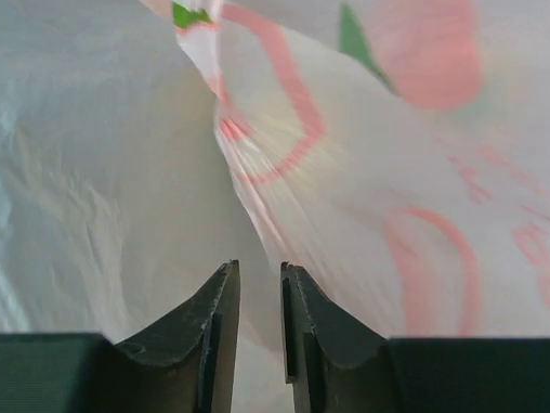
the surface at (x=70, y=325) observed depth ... 31cm
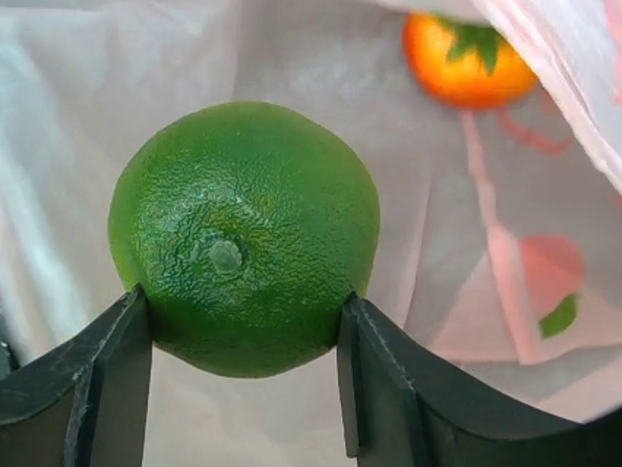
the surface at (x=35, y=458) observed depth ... 7cm
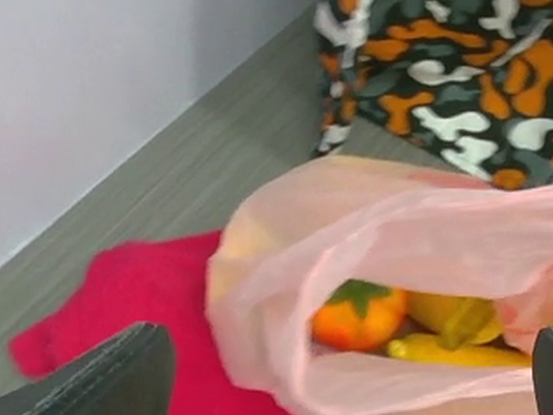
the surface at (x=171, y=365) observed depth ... 16cm
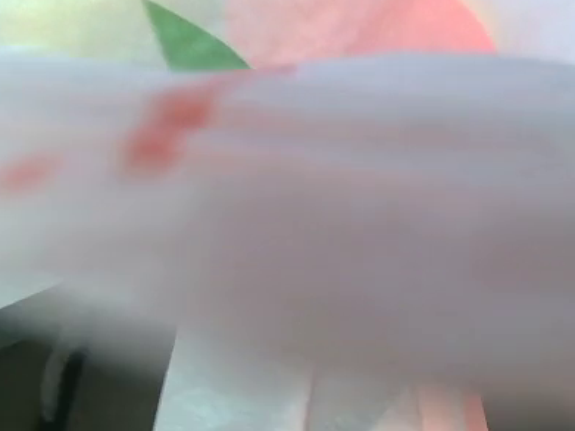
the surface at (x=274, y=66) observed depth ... 21cm
